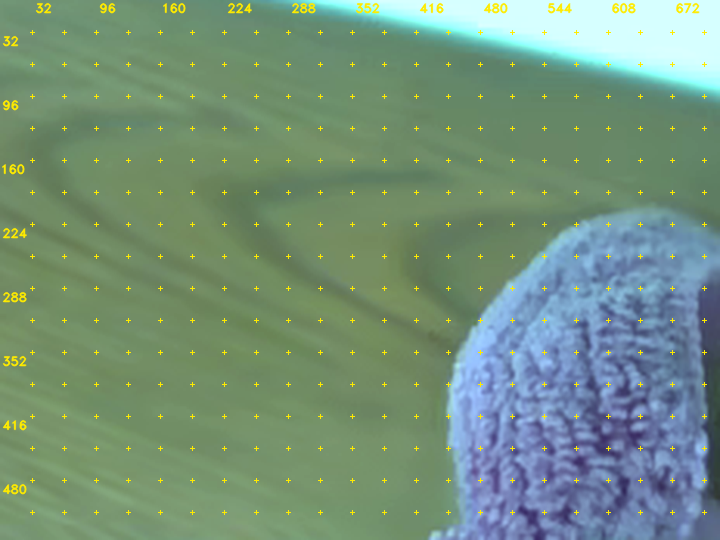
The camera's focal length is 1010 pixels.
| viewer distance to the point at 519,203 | 45.0 centimeters |
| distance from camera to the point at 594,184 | 44.4 centimeters |
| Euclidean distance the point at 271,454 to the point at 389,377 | 5.9 centimeters |
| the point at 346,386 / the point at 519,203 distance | 11.2 centimeters |
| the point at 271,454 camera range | 43.6 centimeters |
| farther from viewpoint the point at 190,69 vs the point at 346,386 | the point at 190,69 |
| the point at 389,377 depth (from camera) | 43.5 centimeters |
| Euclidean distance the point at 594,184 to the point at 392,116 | 10.3 centimeters |
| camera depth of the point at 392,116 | 48.3 centimeters |
